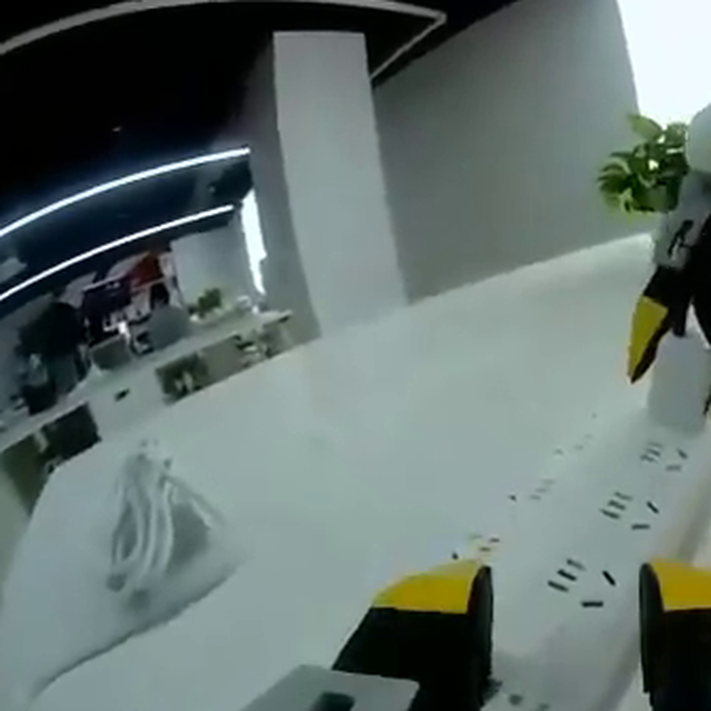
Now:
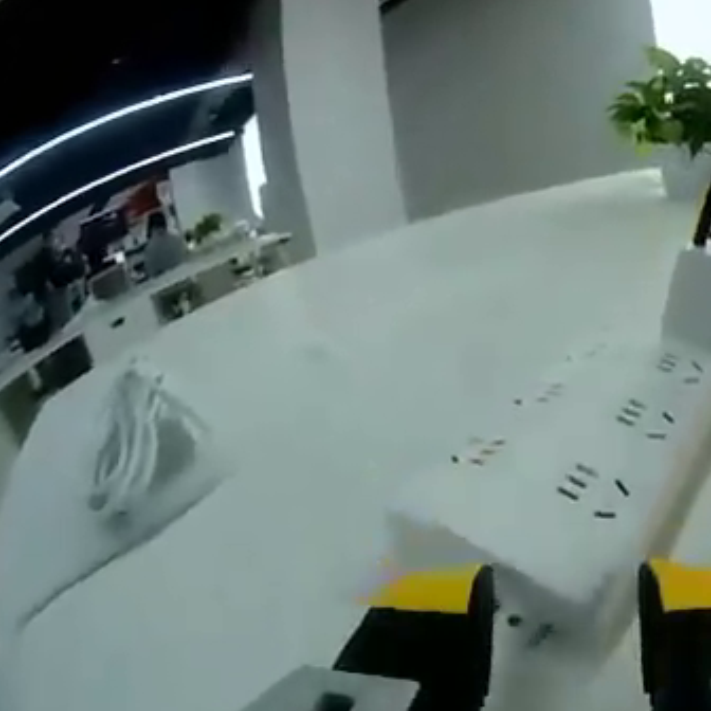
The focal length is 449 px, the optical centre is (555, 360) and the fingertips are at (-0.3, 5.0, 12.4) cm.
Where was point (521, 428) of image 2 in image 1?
[516, 524]
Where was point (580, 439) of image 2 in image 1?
[570, 533]
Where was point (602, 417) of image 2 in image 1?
[590, 511]
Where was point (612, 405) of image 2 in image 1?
[599, 498]
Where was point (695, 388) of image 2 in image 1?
[678, 475]
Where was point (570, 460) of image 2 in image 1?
[560, 554]
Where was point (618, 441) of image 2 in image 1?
[605, 534]
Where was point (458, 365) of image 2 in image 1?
[456, 457]
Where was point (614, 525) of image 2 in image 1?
[602, 613]
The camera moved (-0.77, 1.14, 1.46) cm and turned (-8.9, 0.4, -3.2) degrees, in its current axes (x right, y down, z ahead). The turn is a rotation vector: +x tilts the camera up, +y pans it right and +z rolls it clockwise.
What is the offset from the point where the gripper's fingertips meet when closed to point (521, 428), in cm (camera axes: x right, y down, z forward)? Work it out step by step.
In image 1: (516, 524)
Lens distortion: too large to triangulate
Depth by eye: about 17.1 cm
Right of the camera = (x - centre x) * depth / focal length = (521 - 555) * 17.1 / 449 = -1.3 cm
Down from the camera = (y - centre y) * depth / focal length = (428 - 360) * 17.1 / 449 = 2.6 cm
Offset = (right, down, depth) - fingertips = (-1.3, 2.6, 17.1) - (-0.3, 5.0, 12.4) = (-1.0, -2.4, 4.7) cm
Would closing now pinch that exact spot? no
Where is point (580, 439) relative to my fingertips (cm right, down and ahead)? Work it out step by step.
In image 1: (570, 533)
Lens distortion: small
Without the rotation = (570, 533) rotated by (8.9, -0.4, 3.2) degrees = (559, 457)
Shift in x = 559 - 580 = -21 px
Pixels from centre = 559 - 555 = 4 px
Depth = (focal length * move right - pixels from centre * move ahead) / shift = (449 * (-0.77) - 4 * 1.46) / (-21) = (-345.73 - 5.84) / (-21) = -351.57 / (-21) = 16.7 cm
Right of the camera = (x - centre x) * depth / focal length = (580 - 555) * 16.7 / 449 = 0.9 cm
Down from the camera = (y - centre y) * depth / focal length = (439 - 360) * 16.7 / 449 = 2.9 cm
Offset = (right, down, depth) - fingertips = (0.9, 2.9, 16.7) - (-0.3, 5.0, 12.4) = (1.2, -2.1, 4.3) cm
Would closing now pinch that exact spot? no
